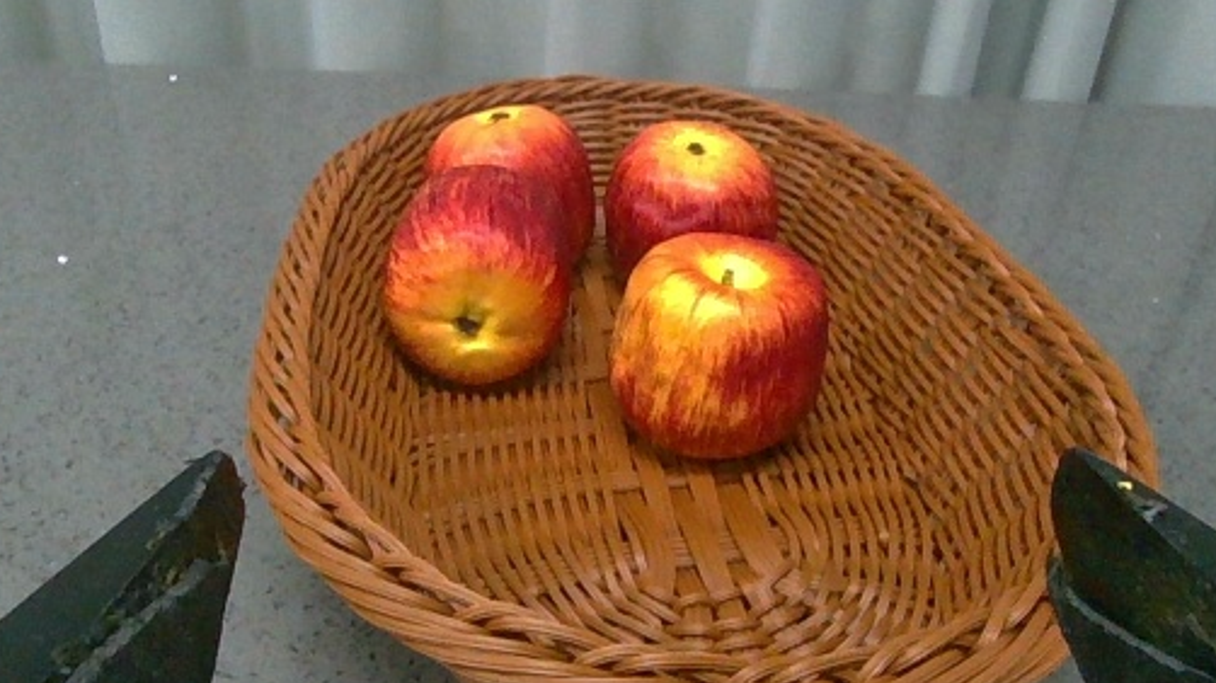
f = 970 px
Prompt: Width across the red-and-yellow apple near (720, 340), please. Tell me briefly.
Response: Best guess: 6.6cm.

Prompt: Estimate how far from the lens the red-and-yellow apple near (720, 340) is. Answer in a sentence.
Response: I'd estimate 27.9cm.

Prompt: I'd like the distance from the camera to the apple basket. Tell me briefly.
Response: About 25.6cm.

